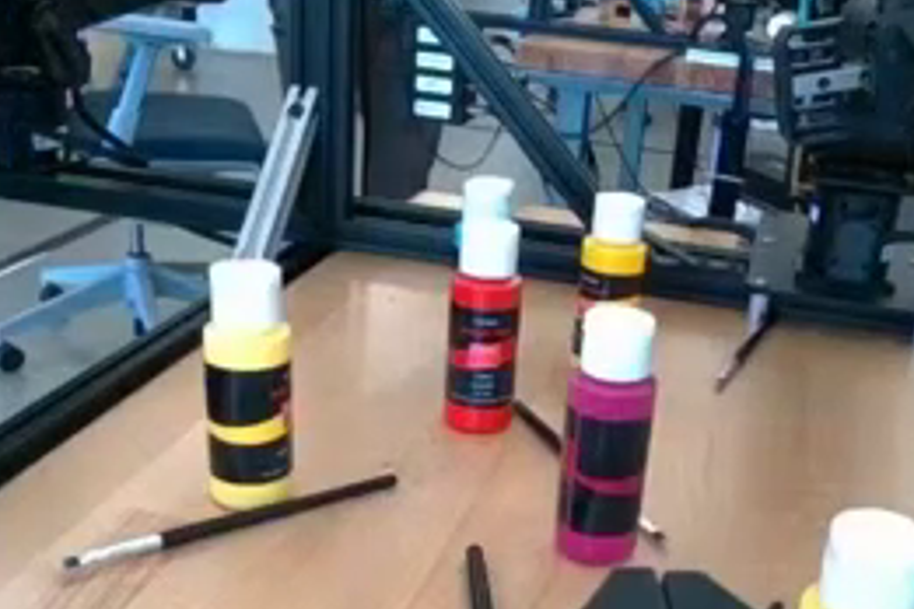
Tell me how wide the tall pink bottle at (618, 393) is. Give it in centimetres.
about 3 centimetres
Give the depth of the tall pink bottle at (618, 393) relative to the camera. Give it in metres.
about 0.43 metres
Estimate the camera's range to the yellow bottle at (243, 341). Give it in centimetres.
about 44 centimetres
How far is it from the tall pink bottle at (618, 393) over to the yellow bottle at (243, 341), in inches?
about 6 inches
